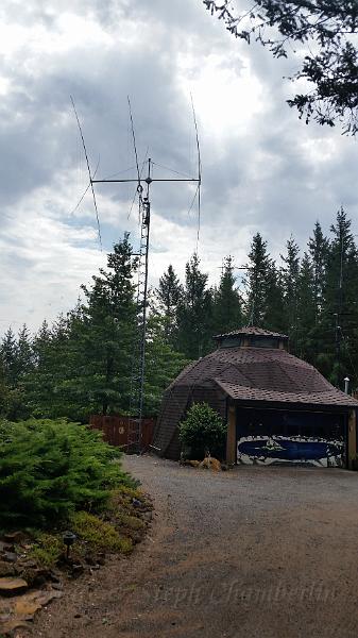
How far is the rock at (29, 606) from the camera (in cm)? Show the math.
Endpoints: (14, 607), (41, 607)
True span ~ 26.4 cm
Apparent span = 41 - 14 = 27 px
Focal length ~ 500 px
Depth = focal length * true span / apparent span = 500 * 26.4 / 27 = 488.9 cm
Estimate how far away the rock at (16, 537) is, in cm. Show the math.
Endpoints: (2, 539), (27, 536)
True span ~ 31.3 cm
Apparent span = sqrt((27 - 2)**2 + (539 - 536)**2) = 25 px
Depth = focal length * true span / apparent span = 500 * 31.3 / 25 = 626.0 cm
